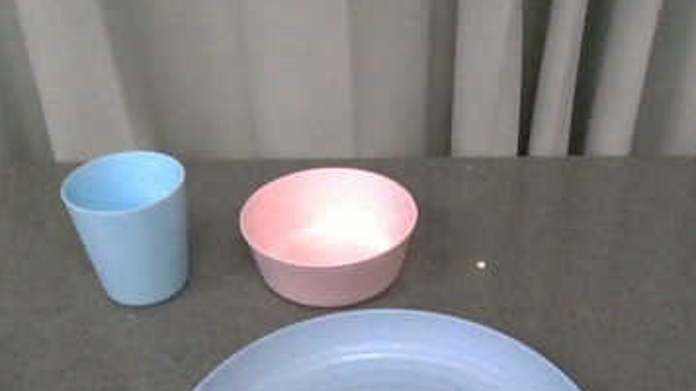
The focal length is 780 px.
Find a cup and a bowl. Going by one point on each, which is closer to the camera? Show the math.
Cup: pixel (128, 251), depth ≈ 47.7 cm
Bowl: pixel (327, 231), depth ≈ 56.1 cm
Depths: 47.7 < 56.1
Closer to the camera: cup
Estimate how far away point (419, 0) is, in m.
0.607
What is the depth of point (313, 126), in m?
0.653
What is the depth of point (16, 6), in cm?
58.8
